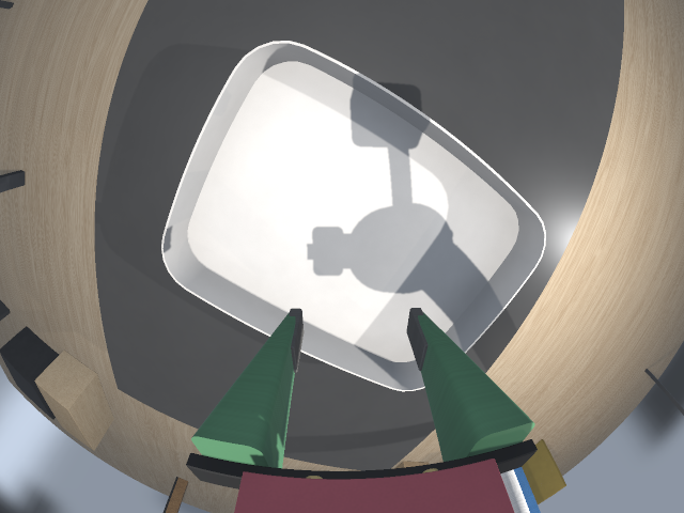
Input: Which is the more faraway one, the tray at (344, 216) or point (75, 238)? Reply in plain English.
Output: Point (75, 238) is more distant.
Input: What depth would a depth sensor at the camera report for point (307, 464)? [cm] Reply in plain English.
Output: Close to 148.0 centimeters.
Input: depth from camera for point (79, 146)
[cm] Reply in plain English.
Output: About 74.2 centimeters from the camera.
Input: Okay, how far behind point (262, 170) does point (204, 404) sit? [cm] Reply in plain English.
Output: About 12.1 centimeters.
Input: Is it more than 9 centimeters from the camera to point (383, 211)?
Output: yep
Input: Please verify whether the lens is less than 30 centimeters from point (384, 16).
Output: yep
